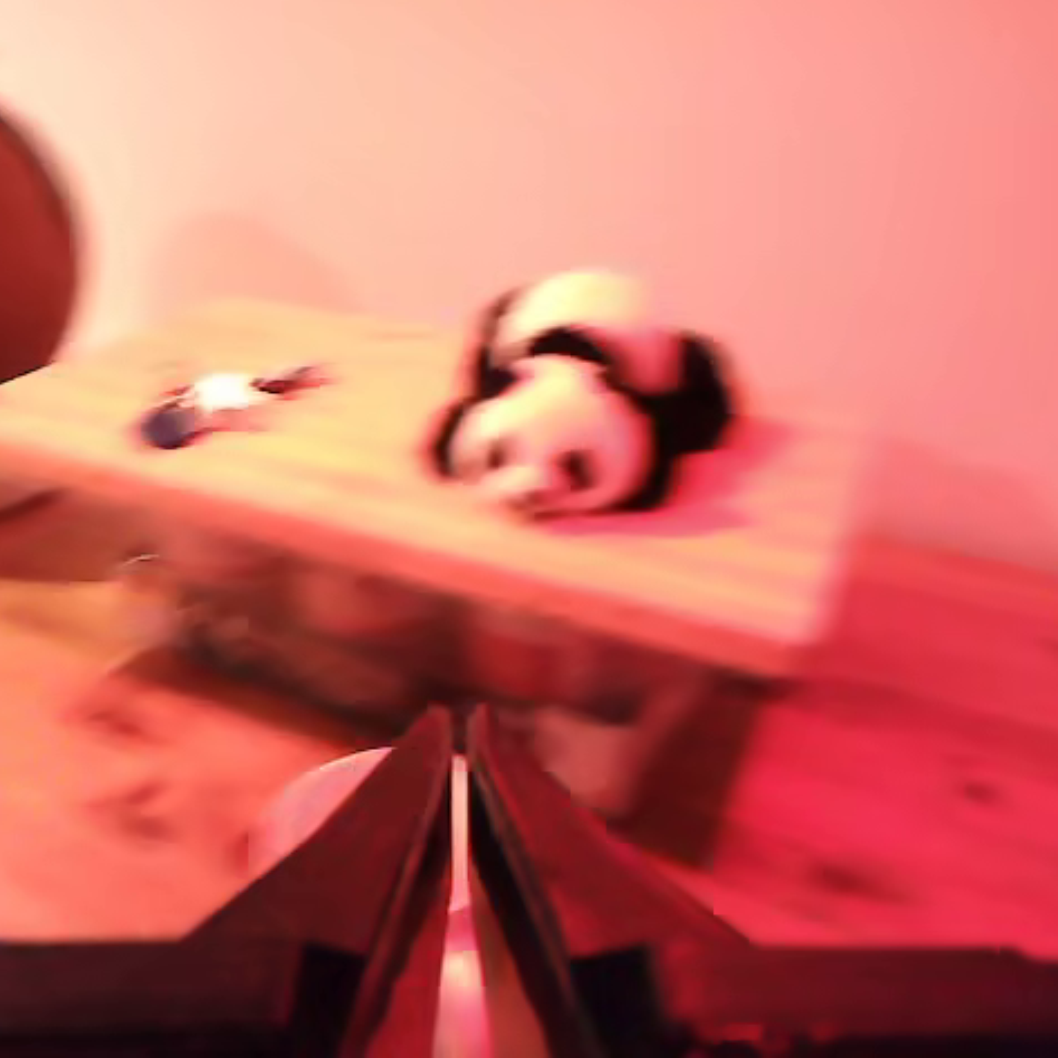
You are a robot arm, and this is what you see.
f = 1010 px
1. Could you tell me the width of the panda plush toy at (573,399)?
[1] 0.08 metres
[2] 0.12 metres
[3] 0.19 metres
2
